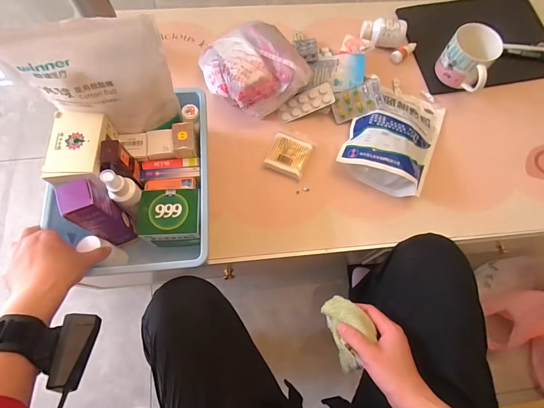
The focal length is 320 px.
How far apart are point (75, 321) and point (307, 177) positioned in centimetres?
42.9

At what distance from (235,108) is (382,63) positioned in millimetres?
367

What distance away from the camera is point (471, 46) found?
0.671 m

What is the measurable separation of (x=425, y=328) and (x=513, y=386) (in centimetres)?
76.2

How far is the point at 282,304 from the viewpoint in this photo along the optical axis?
0.909m

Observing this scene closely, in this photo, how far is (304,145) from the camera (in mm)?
626

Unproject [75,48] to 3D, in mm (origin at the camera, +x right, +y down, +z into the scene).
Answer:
(-245, -195, 401)

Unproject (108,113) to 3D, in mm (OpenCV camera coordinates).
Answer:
(-247, -137, 487)

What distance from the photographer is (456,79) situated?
0.665m

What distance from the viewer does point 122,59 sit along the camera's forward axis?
42.3 cm

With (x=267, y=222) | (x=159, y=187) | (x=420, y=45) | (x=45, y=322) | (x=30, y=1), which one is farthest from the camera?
(x=30, y=1)

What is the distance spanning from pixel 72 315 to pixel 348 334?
12.57 inches

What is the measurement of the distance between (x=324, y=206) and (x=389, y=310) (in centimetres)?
22.4

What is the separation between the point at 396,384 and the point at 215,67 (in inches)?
22.29

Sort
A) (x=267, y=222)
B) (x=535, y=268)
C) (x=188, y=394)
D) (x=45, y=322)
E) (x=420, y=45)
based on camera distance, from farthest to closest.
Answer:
(x=535, y=268)
(x=420, y=45)
(x=267, y=222)
(x=188, y=394)
(x=45, y=322)

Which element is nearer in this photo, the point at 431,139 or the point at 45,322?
the point at 45,322

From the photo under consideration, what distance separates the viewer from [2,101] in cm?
109.4

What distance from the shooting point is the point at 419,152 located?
0.620 meters

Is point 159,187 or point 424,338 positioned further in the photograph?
point 159,187

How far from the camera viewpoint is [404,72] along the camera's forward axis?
2.401 ft

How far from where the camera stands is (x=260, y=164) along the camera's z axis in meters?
0.629

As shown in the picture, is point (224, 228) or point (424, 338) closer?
point (424, 338)

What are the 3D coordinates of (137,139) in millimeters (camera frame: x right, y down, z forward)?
(-224, -107, 534)
